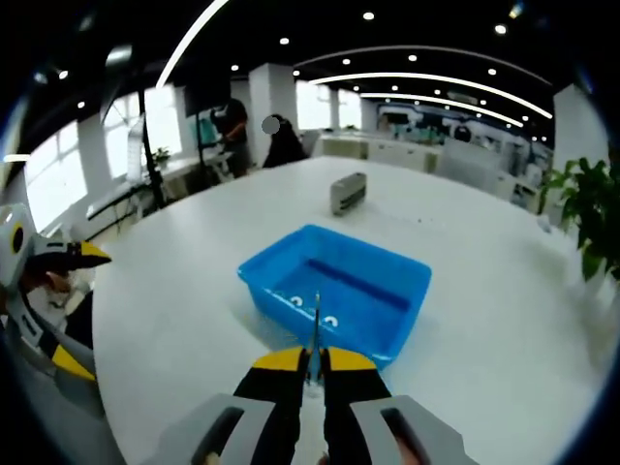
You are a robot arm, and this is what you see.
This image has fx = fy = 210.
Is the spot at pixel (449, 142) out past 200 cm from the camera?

No

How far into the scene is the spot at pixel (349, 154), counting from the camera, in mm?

Around 3139 mm.

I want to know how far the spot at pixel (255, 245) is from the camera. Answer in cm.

Its depth is about 33.7 cm.

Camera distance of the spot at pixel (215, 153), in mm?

Approximately 1940 mm.

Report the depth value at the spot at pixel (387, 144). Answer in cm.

I'd say 222.2 cm.

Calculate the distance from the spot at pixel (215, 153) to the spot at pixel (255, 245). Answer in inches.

Looks like 84.6 in.

